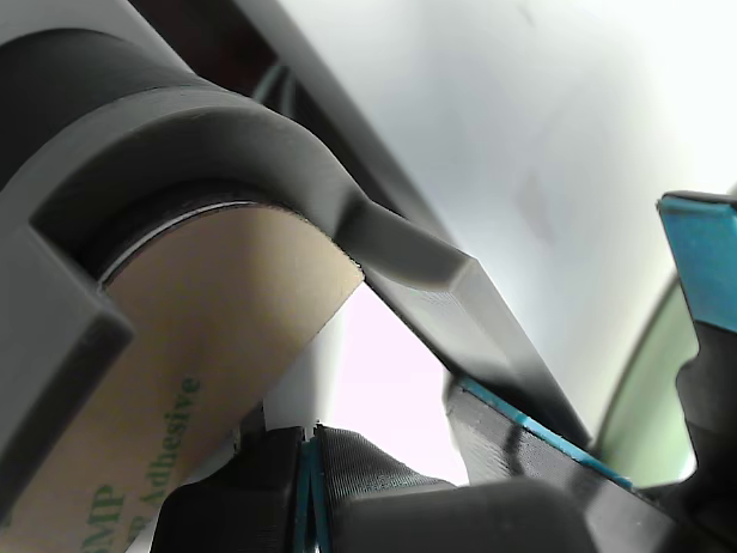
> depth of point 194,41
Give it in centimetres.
Approx. 20 centimetres.
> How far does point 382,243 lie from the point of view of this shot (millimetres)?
Approx. 122 millimetres.
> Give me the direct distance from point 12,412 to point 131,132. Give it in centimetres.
Approx. 4 centimetres.
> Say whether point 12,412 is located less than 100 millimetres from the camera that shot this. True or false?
True.
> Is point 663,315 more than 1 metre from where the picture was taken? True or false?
False.
